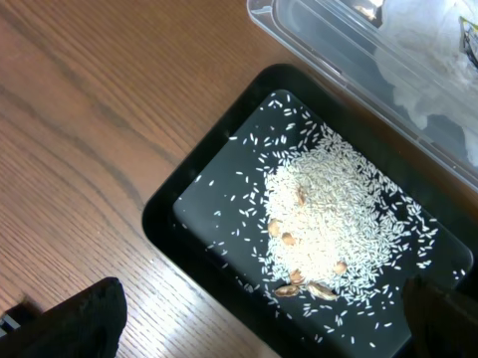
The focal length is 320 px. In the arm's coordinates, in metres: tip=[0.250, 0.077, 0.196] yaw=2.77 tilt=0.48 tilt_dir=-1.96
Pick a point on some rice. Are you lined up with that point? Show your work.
Rice: pixel (316, 261)
Spot straight below the gripper: (259, 221)
Gap right in the image: about 0.053 m
Gap up in the image: about -0.036 m
Image right, in the arm's axes = (cos(yaw), sin(yaw)) = (cos(2.77), sin(2.77)) = (-0.932, 0.363)
Image up, in the arm's axes = (-sin(yaw), cos(yaw)) = (-0.363, -0.932)
Move = gap right * image right + gap up * image up = 0.053 * (-0.932, 0.363) + (-0.036) * (-0.363, -0.932) = (-0.036, 0.053) m
Goal = tip + move = (0.250, 0.077) + (-0.036, 0.053) = (0.214, 0.130) m
Length of the move = sqrt((-0.036)^2 + 0.053^2) = 0.064 m
Lined up (within 0.02 m)? 0.064 >= 0.02, so no
